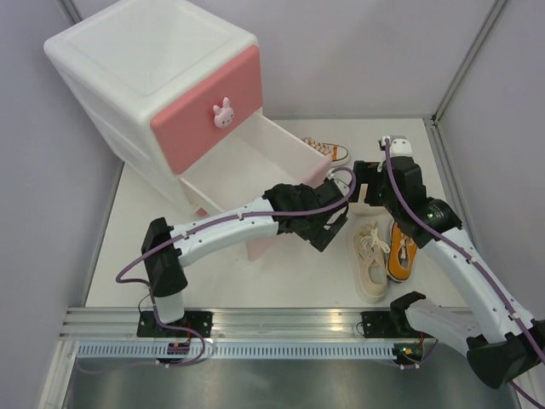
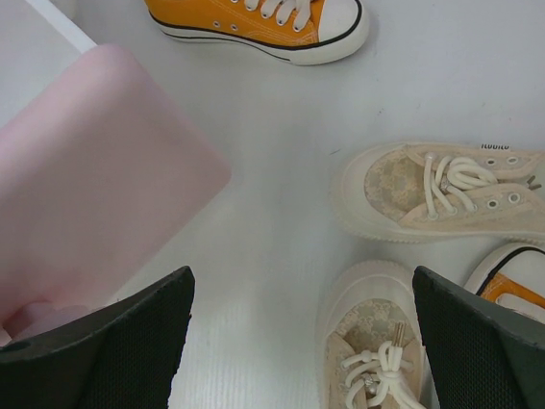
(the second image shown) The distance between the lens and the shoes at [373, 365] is 29.9 centimetres.
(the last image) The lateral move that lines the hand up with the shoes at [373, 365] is 5.6 centimetres to the right.
